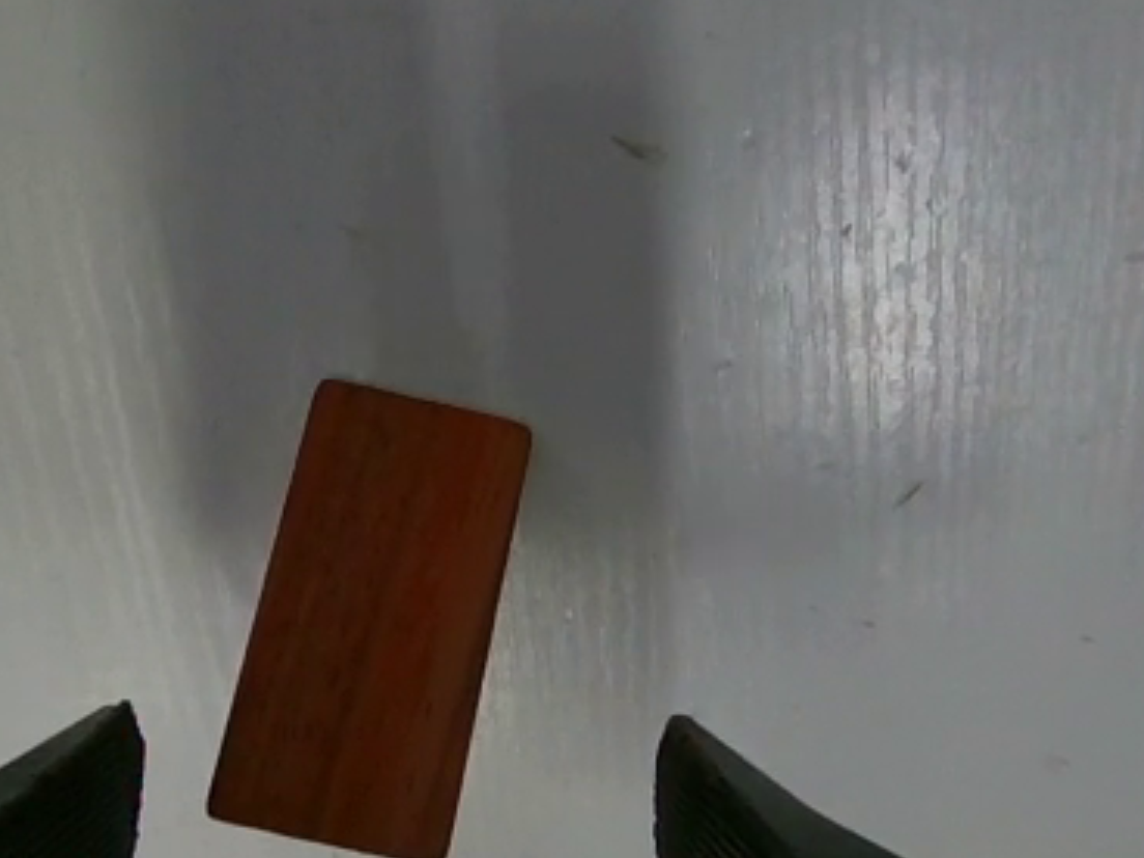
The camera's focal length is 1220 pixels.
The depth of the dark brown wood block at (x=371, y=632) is 15.3 cm.
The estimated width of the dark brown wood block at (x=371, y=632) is 2.9 cm.
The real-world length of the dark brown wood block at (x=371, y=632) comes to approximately 5.9 cm.
